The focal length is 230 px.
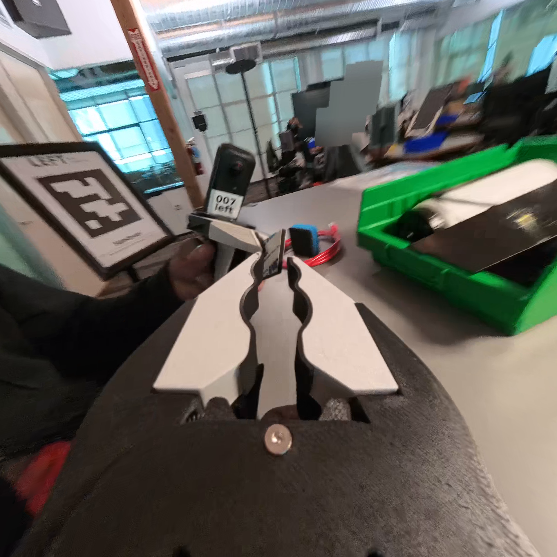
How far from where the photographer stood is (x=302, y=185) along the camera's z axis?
419.9cm

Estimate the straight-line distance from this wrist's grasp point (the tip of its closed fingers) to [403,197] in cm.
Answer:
27.2

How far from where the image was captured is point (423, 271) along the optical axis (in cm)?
24.6

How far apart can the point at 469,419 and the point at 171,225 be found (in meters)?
4.27

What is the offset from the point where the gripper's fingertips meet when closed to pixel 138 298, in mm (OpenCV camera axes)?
(-198, 43, 181)

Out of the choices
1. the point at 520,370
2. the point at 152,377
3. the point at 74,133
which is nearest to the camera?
the point at 152,377

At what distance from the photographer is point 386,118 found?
1.96m

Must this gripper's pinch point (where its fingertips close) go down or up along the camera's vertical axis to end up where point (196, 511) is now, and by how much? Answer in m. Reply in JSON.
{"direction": "down", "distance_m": 0.056}

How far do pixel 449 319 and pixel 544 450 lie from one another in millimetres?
112

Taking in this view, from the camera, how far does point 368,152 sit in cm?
217.2

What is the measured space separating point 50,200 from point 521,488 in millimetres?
746

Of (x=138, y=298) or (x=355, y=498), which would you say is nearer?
(x=355, y=498)

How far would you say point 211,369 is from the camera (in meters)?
0.07

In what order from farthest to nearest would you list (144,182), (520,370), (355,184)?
(144,182) → (355,184) → (520,370)

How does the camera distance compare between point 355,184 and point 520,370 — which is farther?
point 355,184

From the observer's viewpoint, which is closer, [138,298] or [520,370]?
[520,370]

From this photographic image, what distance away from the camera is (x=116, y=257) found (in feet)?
1.79

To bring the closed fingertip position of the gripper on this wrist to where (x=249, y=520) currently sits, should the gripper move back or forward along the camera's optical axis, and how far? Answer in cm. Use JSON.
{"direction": "back", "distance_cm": 11.3}

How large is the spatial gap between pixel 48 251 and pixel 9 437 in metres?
2.61

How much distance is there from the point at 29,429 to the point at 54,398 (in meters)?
0.04

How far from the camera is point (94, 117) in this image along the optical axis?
4275 mm

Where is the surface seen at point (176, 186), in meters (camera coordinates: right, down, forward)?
(-1.606, -1.446, 3.681)

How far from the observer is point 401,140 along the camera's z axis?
3006 millimetres

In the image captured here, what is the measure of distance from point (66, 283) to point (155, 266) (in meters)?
0.93

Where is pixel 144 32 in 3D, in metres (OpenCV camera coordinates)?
(-1.265, -2.310, 2.198)

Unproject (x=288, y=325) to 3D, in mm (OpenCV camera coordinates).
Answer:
(12, 55, 270)

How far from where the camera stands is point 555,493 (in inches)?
4.78
